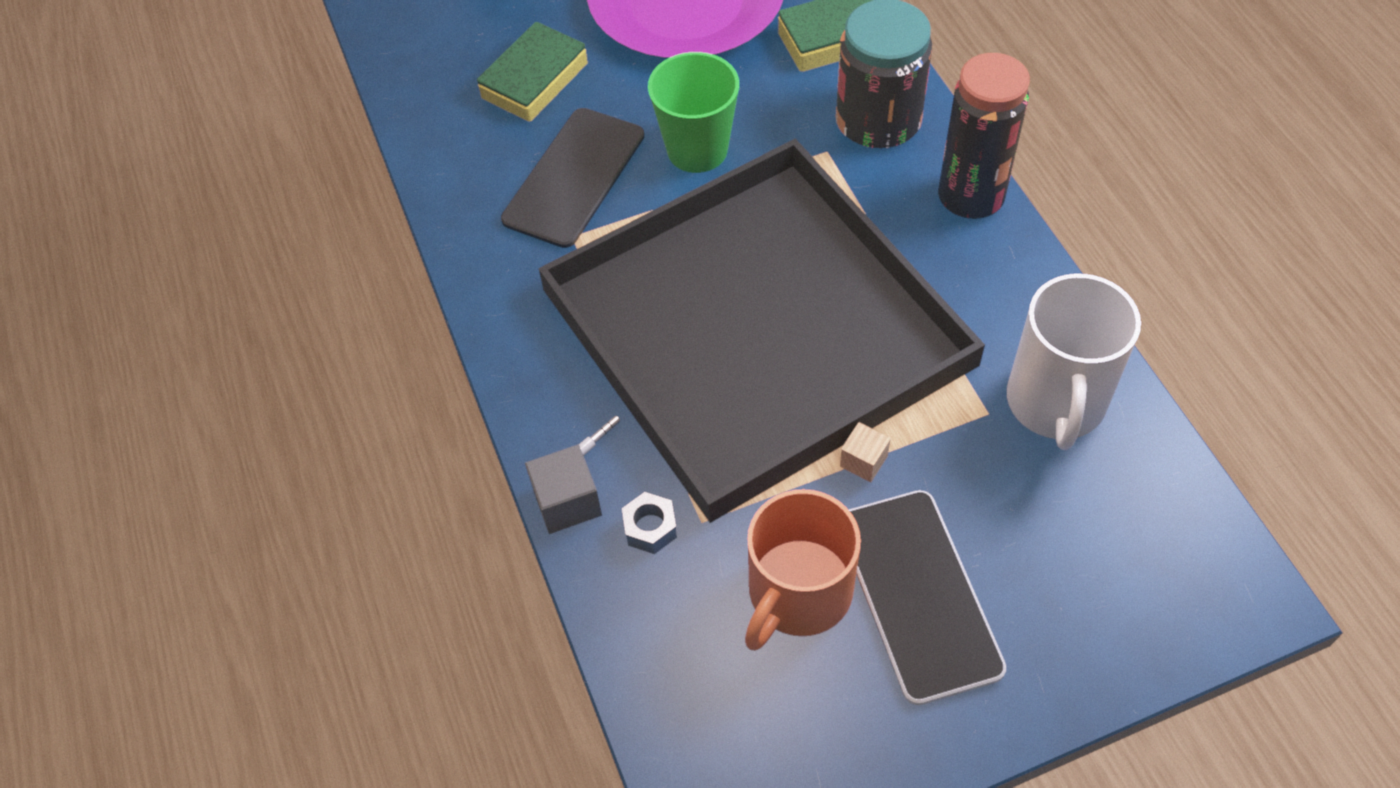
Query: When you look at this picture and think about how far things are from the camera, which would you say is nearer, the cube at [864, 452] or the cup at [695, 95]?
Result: The cube
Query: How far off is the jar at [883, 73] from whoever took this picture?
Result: About 45.9 in
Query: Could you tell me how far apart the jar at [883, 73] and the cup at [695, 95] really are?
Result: About 7.1 in
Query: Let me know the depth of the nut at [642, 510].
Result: About 41.1 in
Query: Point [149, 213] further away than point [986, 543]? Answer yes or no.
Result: Yes
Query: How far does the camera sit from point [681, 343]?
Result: About 44.8 in
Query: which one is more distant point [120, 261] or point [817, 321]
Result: Point [120, 261]
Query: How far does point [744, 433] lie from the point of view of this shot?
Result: About 42.8 in
